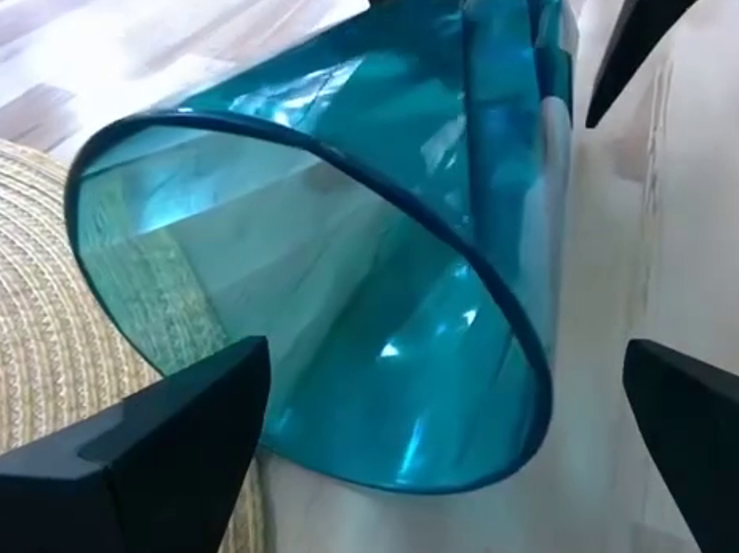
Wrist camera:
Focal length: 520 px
Current distance from fingertips to the woven placemat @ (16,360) in centimeters? Roughly is fine. Write numbers in words.
twelve centimetres
